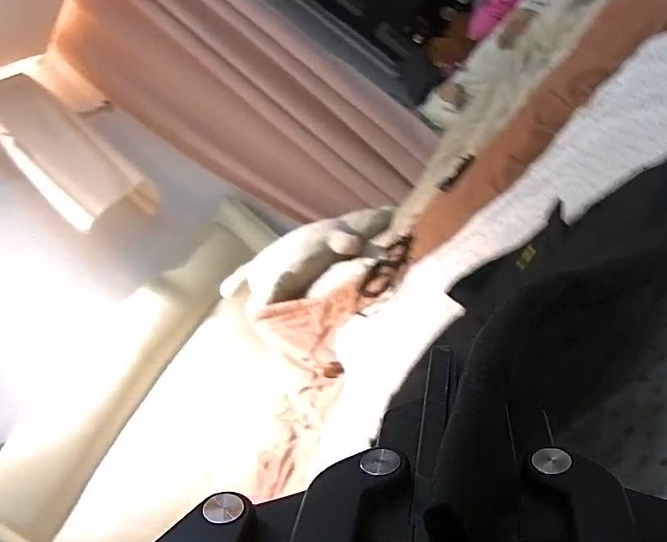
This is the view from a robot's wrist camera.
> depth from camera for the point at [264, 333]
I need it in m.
1.426 m
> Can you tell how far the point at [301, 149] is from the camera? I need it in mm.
1981 mm
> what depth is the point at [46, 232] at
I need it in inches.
67.7 in
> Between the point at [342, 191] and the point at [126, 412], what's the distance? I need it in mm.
1189 mm
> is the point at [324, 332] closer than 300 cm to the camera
yes
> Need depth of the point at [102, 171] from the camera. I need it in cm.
182.9 cm
